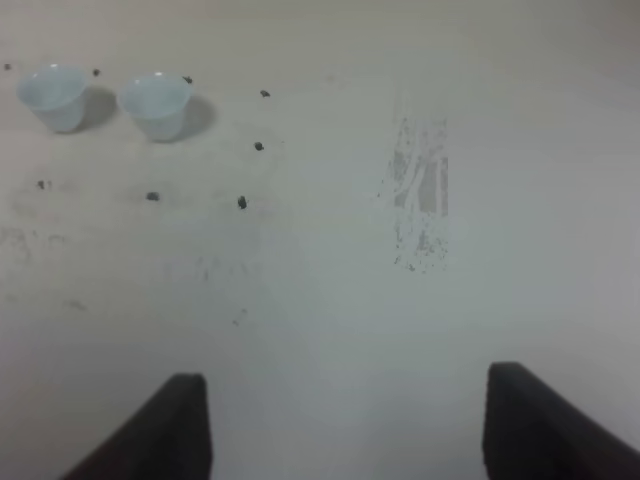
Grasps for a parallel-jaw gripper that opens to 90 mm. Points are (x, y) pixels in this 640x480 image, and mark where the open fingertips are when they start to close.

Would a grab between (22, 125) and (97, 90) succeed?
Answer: Yes

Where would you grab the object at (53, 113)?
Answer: [[17, 123], [105, 95]]

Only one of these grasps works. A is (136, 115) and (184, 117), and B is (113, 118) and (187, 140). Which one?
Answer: B

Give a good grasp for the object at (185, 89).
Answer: [[115, 125], [204, 107]]

